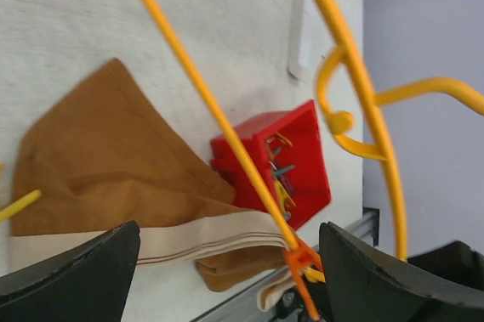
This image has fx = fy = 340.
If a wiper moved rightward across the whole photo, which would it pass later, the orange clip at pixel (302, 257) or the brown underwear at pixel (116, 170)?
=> the orange clip
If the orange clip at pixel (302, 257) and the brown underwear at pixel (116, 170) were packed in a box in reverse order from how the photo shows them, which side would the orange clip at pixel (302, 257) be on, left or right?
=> left
